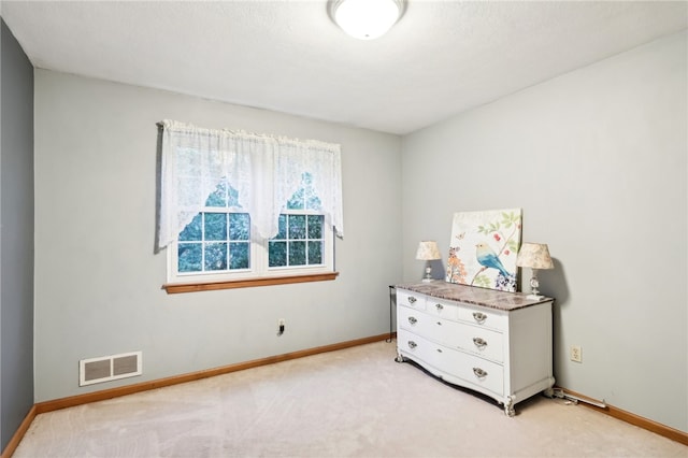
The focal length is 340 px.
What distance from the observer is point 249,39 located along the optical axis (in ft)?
6.98

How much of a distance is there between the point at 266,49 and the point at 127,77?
4.04 ft

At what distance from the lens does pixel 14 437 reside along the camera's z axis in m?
2.02

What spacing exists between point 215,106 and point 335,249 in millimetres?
1873

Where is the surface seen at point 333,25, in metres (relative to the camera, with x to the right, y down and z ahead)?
(-0.06, -1.20, 1.99)

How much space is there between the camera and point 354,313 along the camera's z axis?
12.7 feet

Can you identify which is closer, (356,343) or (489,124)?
(489,124)

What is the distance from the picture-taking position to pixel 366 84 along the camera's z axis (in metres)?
2.79

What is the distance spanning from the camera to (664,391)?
212cm

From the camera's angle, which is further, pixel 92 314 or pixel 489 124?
pixel 489 124

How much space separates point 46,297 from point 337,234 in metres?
2.52

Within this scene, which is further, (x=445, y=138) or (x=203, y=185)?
(x=445, y=138)

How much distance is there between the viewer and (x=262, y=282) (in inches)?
130

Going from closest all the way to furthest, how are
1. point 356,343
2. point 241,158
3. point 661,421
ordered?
point 661,421, point 241,158, point 356,343

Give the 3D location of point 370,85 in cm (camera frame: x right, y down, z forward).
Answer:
(22, -120, 281)

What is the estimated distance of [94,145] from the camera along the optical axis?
8.64 feet

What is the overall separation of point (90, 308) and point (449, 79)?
335cm

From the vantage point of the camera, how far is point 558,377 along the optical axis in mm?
2652

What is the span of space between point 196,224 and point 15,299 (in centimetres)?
130

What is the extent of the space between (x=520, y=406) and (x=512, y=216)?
1.51m

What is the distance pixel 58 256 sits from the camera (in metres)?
2.52

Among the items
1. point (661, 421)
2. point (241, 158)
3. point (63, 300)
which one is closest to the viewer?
point (661, 421)

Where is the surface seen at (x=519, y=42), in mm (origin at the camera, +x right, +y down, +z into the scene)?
(1136, -1206, 2178)
